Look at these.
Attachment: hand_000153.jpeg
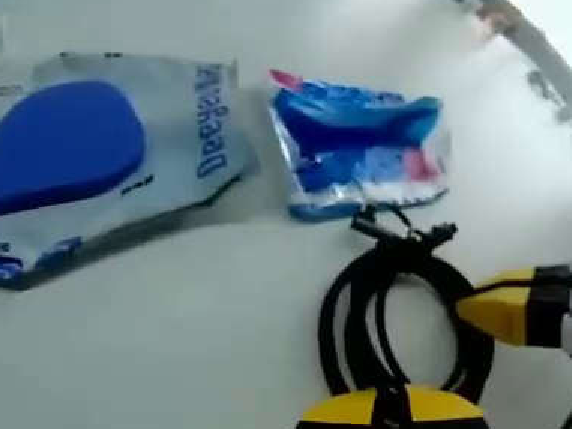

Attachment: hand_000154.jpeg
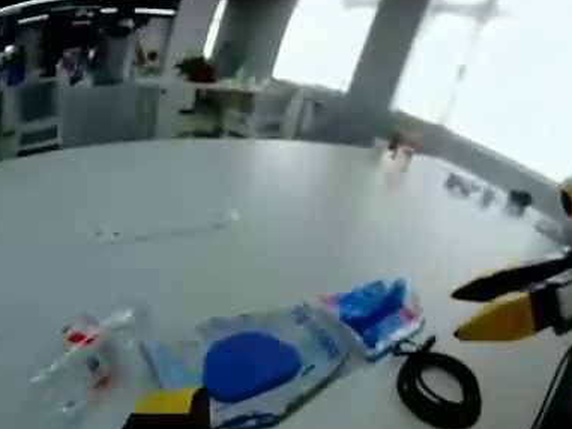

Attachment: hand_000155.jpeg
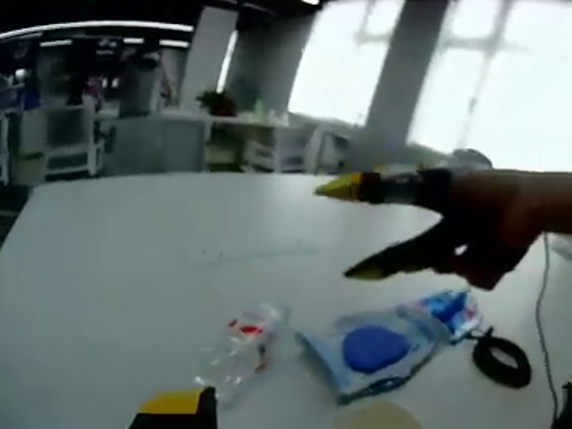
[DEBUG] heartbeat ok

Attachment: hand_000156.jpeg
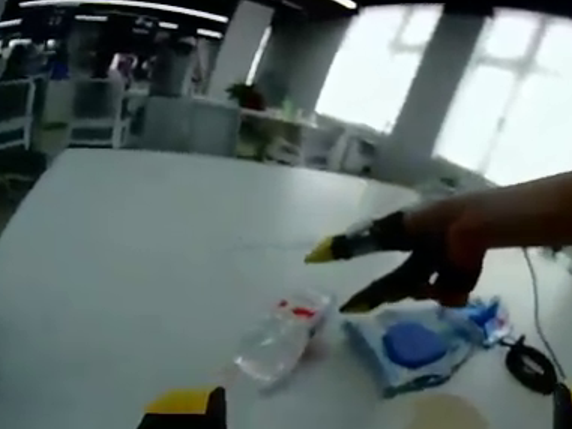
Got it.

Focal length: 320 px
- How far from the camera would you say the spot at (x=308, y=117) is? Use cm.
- 358.1 centimeters
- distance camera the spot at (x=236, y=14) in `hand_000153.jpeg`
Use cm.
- 25.5 centimeters
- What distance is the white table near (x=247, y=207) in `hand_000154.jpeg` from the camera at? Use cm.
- 66.0 centimeters
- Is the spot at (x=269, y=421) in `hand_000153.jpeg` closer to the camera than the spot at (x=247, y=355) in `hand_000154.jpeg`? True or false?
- True
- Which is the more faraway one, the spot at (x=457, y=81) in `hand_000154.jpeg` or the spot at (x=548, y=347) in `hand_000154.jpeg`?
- The spot at (x=457, y=81) in `hand_000154.jpeg`
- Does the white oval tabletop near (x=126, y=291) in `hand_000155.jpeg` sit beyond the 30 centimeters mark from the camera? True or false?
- True
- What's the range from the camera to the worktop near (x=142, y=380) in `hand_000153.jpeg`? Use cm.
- 10.6 centimeters
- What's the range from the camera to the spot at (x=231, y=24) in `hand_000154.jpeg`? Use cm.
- 553.6 centimeters
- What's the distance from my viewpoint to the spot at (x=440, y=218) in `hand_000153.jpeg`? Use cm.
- 21.0 centimeters
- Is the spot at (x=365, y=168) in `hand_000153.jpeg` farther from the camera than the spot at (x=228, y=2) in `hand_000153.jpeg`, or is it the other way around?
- The spot at (x=228, y=2) in `hand_000153.jpeg`
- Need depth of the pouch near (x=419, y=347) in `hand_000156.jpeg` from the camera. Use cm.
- 37.1 centimeters
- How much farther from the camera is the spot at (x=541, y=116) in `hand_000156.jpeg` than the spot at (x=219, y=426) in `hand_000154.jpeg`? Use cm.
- 165.1 centimeters
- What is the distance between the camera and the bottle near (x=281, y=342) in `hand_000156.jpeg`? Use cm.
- 29.5 centimeters
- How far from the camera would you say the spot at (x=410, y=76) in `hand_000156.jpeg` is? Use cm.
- 314.3 centimeters
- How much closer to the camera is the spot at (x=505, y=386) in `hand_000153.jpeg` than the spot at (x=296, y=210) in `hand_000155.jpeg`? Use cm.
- 76.1 centimeters
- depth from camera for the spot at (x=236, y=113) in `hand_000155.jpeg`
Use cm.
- 360.4 centimeters
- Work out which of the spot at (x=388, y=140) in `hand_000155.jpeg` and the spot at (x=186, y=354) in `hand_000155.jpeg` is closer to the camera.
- The spot at (x=186, y=354) in `hand_000155.jpeg`
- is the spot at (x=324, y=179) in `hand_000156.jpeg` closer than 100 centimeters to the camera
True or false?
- False
